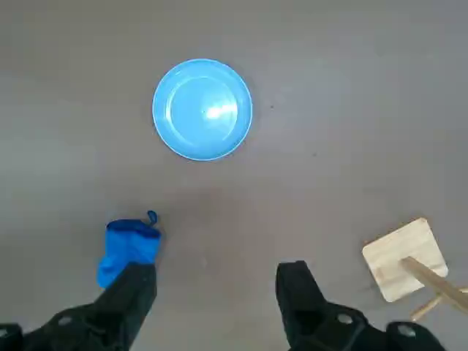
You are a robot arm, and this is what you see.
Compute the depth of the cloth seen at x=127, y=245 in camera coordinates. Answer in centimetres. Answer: About 59.0 centimetres.
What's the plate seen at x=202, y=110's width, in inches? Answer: About 7.8 inches.
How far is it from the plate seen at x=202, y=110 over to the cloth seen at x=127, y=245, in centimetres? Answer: About 32.0 centimetres.
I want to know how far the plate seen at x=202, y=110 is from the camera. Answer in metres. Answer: About 0.575 metres.
